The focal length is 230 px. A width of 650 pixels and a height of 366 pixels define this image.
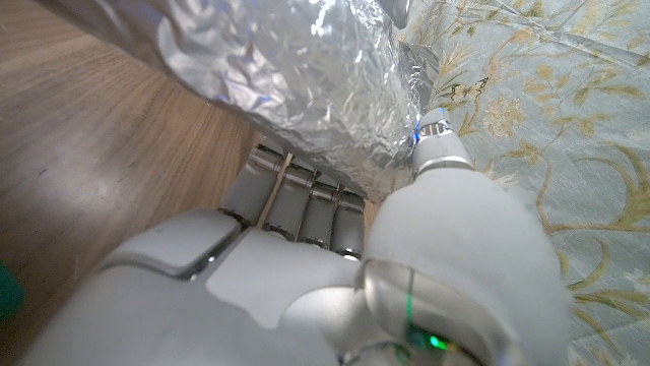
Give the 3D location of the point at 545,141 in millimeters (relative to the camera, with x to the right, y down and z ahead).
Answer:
(394, -82, 409)

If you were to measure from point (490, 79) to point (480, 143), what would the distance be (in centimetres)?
15.4

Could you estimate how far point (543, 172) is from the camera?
0.397 m

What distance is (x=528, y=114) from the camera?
0.444 metres

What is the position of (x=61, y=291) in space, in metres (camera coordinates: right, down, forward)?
(-0.151, 0.052, 0.127)

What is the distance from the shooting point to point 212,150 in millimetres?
274

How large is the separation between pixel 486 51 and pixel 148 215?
0.737 m

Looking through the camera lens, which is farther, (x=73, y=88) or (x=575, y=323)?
(x=575, y=323)

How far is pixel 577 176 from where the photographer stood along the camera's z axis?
36.6cm

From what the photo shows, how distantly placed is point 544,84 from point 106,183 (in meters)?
0.678

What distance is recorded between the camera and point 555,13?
48.8 centimetres

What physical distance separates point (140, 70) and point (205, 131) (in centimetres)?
8.7

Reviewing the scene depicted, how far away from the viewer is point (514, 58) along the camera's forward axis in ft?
1.650

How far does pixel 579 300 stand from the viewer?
323 mm

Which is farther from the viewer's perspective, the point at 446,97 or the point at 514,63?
the point at 446,97

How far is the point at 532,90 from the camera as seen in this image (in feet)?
1.485

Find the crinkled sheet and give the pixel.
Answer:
(295, 61)

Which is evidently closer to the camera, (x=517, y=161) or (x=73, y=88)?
(x=73, y=88)
